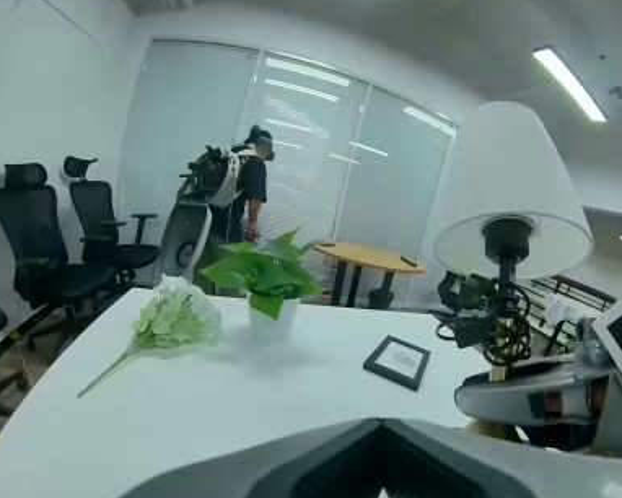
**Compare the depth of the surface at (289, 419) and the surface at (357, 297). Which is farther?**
The surface at (357, 297).

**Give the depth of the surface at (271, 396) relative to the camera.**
0.32 m.

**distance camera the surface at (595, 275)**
2.29 m.

